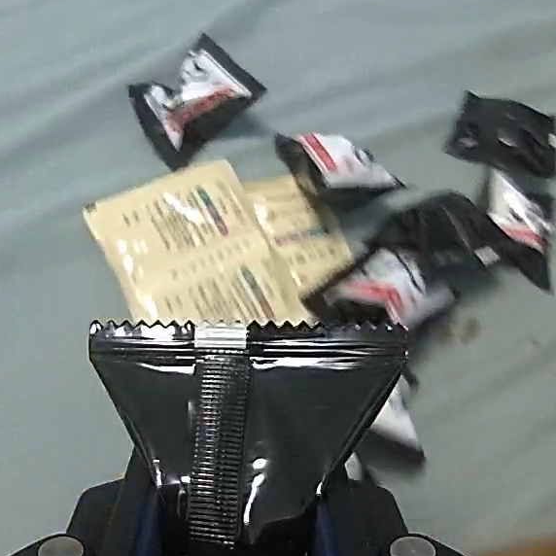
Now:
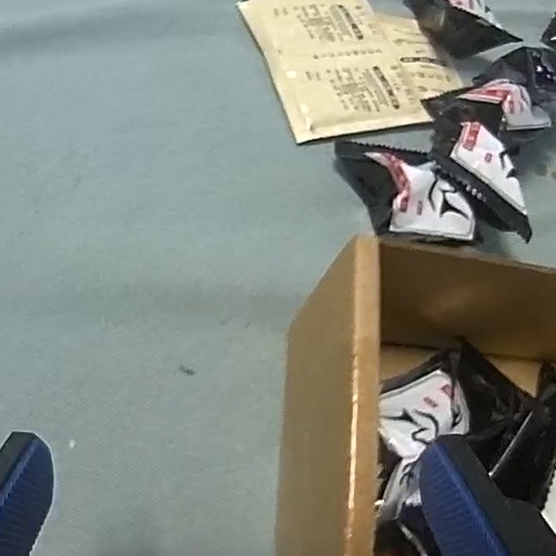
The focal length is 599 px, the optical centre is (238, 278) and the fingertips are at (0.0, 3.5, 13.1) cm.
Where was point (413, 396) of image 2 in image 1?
out of view
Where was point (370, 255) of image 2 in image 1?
out of view
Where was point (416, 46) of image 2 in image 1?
[293, 216]
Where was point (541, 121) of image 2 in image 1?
[439, 299]
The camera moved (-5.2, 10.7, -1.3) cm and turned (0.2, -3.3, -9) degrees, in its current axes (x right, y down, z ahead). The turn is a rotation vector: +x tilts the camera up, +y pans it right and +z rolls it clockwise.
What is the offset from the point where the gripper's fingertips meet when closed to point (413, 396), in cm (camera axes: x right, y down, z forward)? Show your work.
In image 1: out of view, so can't triangulate
Depth ~ 19.6 cm
Right of the camera ~ 6.0 cm
Down from the camera ~ 4.0 cm
From the fingertips = (right, down, depth) - fingertips = (6.0, 4.0, 19.6) - (0.0, 3.5, 13.1) = (6.0, 0.5, 6.5) cm
Between the fingers? no
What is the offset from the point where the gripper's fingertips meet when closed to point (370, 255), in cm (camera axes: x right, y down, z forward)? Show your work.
In image 1: out of view, so can't triangulate
Depth ~ 16.3 cm
Right of the camera = (x - centre x) * depth / focal length = (370 - 238) * 16.3 / 599 = 3.6 cm
Down from the camera = (y - centre y) * depth / focal length = (255 - 278) * 16.3 / 599 = -0.6 cm
From the fingertips = (right, down, depth) - fingertips = (3.6, -0.6, 16.3) - (0.0, 3.5, 13.1) = (3.6, -4.1, 3.2) cm
Between the fingers? no
